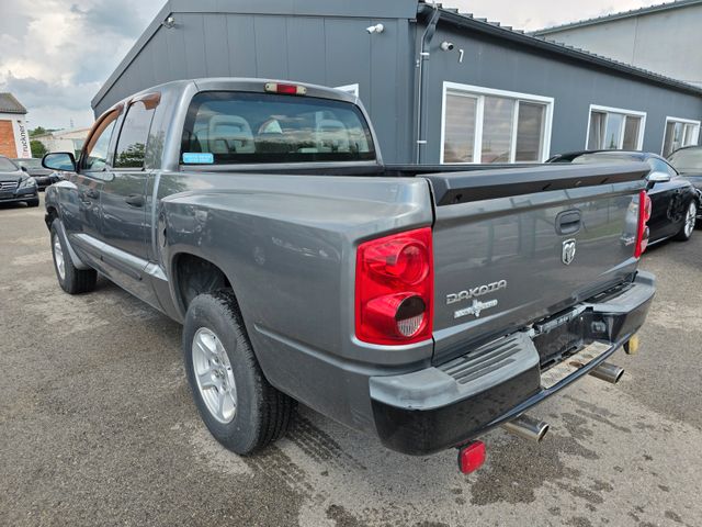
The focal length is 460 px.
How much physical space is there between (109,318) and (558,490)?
13.3 feet

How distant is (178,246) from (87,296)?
339 centimetres

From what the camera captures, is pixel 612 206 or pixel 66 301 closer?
pixel 612 206

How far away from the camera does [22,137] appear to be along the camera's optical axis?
129ft

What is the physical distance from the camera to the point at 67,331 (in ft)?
13.8

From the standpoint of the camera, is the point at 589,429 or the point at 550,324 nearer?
the point at 550,324

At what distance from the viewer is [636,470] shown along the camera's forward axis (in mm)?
2291

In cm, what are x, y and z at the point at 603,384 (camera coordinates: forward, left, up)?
(315, -172, -82)

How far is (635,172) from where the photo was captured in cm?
240

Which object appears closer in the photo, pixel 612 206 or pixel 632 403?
pixel 612 206

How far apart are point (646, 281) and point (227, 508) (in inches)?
101

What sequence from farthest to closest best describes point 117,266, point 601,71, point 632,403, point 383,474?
point 601,71
point 117,266
point 632,403
point 383,474

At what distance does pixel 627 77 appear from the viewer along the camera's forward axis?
12852 mm

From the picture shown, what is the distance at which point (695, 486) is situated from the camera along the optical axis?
218 cm

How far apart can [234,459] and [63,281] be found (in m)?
4.05

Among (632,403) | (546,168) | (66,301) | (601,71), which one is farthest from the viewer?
(601,71)

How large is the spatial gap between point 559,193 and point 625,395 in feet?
5.87

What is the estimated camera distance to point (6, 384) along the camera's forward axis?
3.25m

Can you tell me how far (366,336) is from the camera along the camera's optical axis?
1574 mm

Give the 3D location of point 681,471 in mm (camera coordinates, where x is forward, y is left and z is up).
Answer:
(2281, -1626, -1022)

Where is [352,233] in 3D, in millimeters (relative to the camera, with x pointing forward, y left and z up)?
(1542, -5, 100)

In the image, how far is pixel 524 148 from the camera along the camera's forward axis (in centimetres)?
1030

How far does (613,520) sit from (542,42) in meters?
9.63
